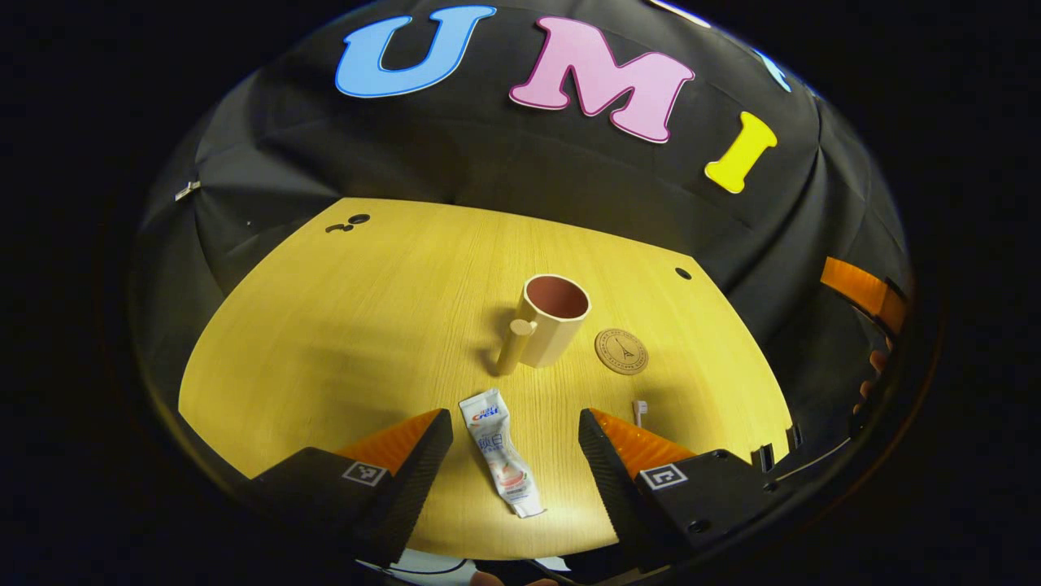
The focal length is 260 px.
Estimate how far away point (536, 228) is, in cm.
58.6
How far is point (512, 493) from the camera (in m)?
0.17
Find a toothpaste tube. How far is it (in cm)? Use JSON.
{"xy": [485, 413], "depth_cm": 24.2}
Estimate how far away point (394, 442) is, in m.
0.09
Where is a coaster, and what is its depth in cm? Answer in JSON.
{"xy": [620, 347], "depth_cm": 35.9}
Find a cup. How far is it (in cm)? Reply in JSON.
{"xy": [555, 299], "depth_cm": 30.9}
